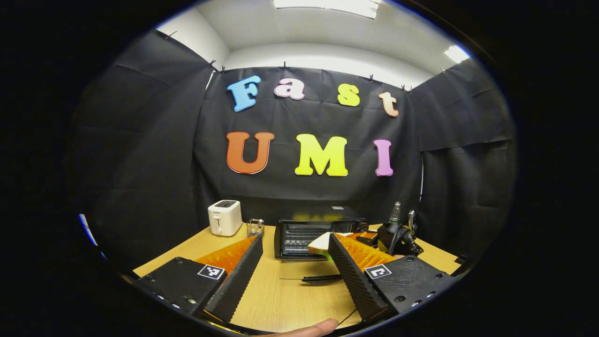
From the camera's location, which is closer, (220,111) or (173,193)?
(173,193)

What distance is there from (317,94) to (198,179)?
105.0cm

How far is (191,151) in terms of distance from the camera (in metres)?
0.781

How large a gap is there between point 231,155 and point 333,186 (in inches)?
26.22

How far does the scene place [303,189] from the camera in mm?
876

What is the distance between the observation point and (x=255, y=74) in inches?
35.01

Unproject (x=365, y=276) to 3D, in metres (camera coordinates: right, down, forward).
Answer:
(0.041, 0.071, 0.061)

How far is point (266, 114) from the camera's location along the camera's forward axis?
89.0 cm

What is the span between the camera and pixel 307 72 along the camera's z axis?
0.911m

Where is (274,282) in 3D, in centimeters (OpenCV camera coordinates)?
(-6.9, 37.9, 33.1)

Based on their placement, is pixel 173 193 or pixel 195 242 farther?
pixel 173 193

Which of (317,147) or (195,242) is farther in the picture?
(317,147)

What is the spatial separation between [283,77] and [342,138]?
680mm

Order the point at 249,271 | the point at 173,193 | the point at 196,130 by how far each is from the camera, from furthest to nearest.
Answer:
the point at 196,130
the point at 173,193
the point at 249,271

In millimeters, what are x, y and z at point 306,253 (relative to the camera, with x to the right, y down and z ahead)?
(35, 342, 473)

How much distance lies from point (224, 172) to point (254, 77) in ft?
2.736

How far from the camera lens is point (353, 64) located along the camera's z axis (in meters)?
0.938

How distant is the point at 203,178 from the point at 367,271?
3.375 feet

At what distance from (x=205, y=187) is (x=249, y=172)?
0.342 m

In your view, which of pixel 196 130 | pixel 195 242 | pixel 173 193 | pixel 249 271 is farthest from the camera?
pixel 196 130

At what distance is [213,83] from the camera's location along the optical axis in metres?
0.841

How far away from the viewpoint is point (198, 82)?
69.2cm

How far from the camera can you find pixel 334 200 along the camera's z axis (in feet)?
2.884
